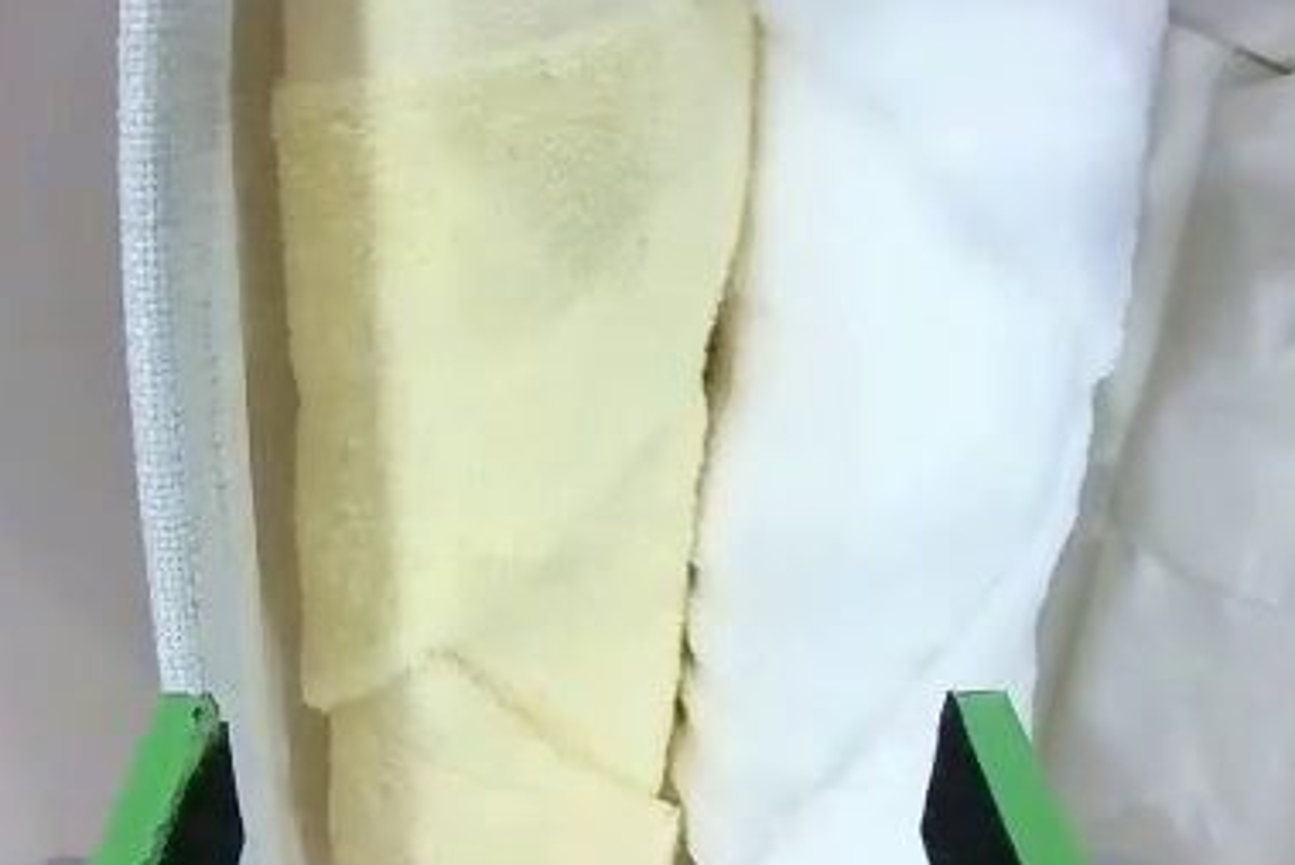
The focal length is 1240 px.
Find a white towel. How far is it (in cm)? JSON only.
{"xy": [920, 411], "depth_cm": 19.3}
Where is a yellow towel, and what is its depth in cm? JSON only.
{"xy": [510, 579], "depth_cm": 20.8}
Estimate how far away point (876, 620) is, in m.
0.214
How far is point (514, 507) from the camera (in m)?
0.200
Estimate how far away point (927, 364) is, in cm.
18.9
